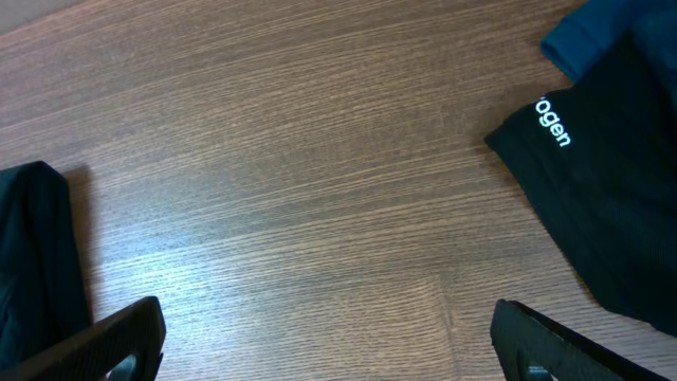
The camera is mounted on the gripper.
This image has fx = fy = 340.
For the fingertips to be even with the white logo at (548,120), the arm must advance 11.3 centimetres.
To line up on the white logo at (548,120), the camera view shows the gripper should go up.
